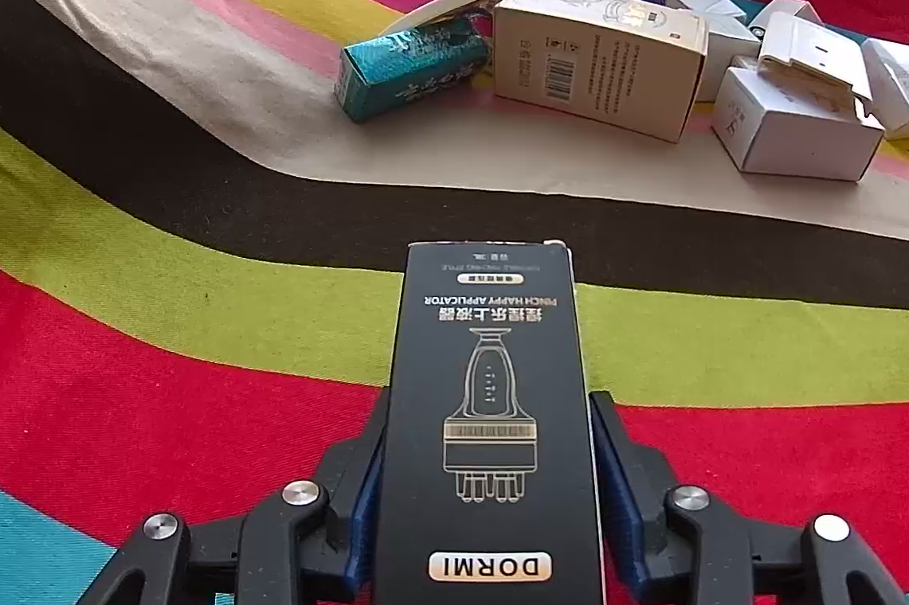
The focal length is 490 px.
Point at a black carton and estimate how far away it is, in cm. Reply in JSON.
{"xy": [490, 497], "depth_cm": 8.0}
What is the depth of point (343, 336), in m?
0.139
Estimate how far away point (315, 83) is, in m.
0.202
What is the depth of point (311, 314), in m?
0.144
